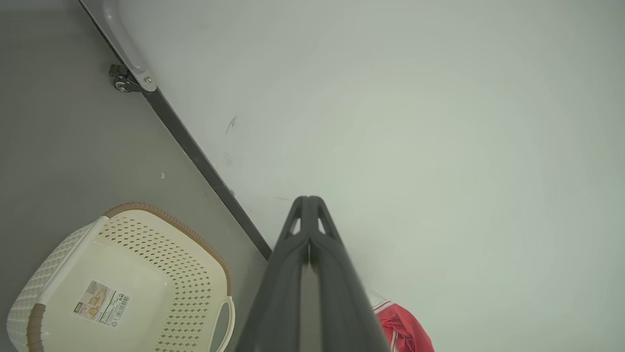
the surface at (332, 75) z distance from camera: 50.1 cm
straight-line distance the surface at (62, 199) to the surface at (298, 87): 46.7 cm
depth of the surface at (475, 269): 77.3 cm
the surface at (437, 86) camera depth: 48.6 cm
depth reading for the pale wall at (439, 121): 52.7 cm
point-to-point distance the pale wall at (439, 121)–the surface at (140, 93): 68.7 cm
